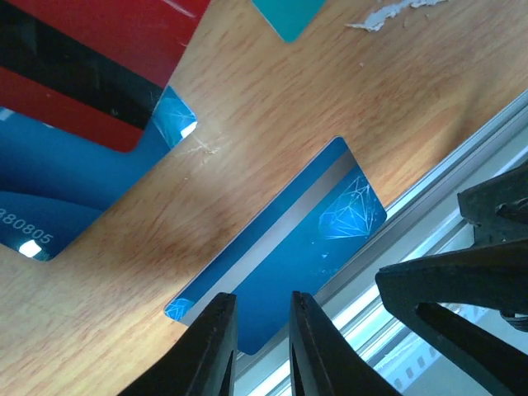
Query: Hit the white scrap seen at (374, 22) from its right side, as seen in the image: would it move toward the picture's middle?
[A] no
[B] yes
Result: [B] yes
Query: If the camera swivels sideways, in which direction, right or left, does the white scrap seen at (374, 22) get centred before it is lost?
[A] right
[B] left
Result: [A] right
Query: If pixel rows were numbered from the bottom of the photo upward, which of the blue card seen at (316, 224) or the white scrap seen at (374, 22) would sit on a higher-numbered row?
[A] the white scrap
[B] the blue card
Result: [A] the white scrap
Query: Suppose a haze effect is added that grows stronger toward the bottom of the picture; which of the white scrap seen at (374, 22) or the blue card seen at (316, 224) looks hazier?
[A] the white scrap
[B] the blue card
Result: [B] the blue card
